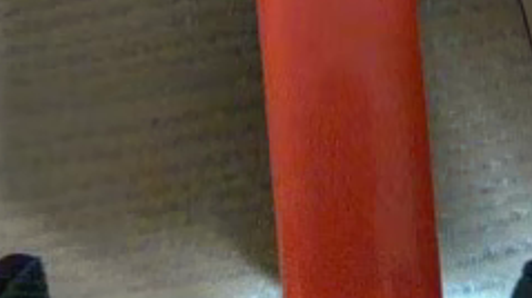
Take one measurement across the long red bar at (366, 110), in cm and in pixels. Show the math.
Physical size ≈ 2.0 cm
Edges: (267, 119), (425, 105)
Apparent size = sqrt((425 - 267)^2 + (119 - 105)^2) = 159 px
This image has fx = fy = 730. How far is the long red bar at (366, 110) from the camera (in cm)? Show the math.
Depth = focal length * physical size / apparent size = 730 * 2.0 / 159 = 9.2 cm
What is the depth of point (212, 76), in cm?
12.7
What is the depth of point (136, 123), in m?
0.127
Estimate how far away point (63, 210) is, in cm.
12.7
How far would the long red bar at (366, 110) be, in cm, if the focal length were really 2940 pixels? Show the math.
Depth = focal length * physical size / apparent size = 2940 * 2.0 / 159 = 37.0 cm
